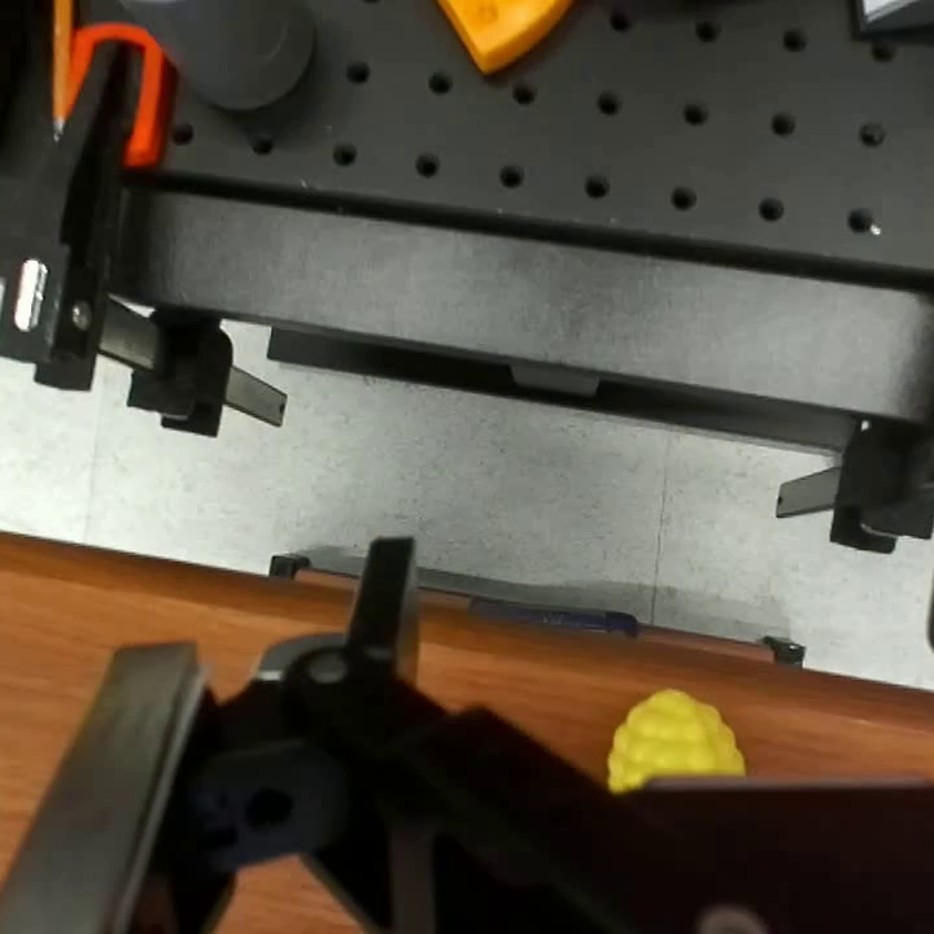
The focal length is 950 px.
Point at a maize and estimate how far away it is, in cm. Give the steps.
Location: (673, 740)
Edges: (611, 745), (731, 728)
Size in pixels = sqrt((731 - 611)^2 + (745 - 728)^2) = 121 px
Physical size: about 2.8 cm
Depth = focal length * physical size / size in pixels = 950 * 2.8 / 121 = 22.0 cm
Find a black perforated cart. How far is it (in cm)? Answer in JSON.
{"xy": [585, 143], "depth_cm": 28.3}
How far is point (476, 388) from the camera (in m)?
1.021
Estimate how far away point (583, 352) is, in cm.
29.3
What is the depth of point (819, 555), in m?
1.014
